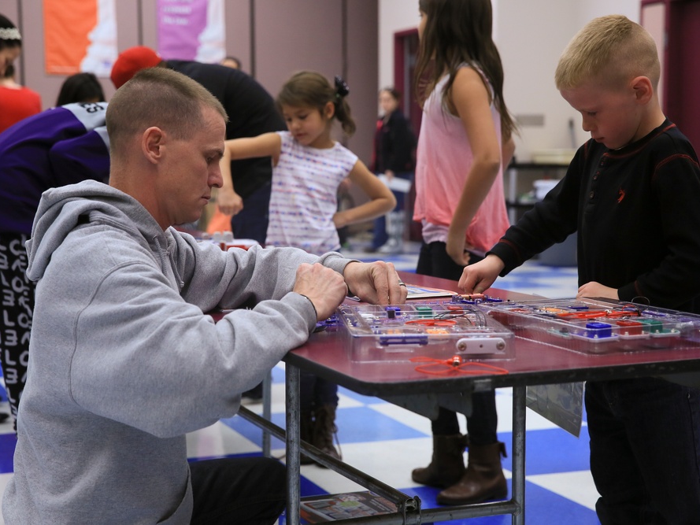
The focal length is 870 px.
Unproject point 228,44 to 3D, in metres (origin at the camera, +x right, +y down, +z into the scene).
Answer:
(-1.42, -2.55, 10.17)

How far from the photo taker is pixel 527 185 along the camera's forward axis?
898 centimetres

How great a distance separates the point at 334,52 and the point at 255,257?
30.9 ft

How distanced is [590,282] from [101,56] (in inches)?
345

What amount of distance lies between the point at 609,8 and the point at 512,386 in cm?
786

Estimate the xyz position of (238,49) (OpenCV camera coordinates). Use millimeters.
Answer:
(-1310, -2491, 10214)

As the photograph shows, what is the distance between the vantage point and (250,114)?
357 centimetres

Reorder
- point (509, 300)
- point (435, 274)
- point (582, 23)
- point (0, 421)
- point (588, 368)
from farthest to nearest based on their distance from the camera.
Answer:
1. point (582, 23)
2. point (0, 421)
3. point (435, 274)
4. point (509, 300)
5. point (588, 368)

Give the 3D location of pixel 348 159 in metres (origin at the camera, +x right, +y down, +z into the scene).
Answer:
(-0.01, -0.36, 3.03)

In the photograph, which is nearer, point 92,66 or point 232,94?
point 232,94

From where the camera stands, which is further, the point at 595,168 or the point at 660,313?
the point at 595,168

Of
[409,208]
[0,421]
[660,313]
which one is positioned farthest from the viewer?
[409,208]

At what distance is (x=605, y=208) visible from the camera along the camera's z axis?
5.53 ft

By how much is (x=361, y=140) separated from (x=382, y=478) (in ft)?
29.0

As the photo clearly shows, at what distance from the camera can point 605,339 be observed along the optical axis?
4.06 feet

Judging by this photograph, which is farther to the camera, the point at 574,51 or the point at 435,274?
the point at 435,274

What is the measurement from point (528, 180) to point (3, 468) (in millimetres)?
7060

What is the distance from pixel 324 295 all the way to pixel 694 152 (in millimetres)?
760

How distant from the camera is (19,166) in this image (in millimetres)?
2257

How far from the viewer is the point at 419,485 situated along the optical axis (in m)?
2.54

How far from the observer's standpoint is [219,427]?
3.21 meters

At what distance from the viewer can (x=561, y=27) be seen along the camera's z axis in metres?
8.71

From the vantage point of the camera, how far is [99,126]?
90.1 inches
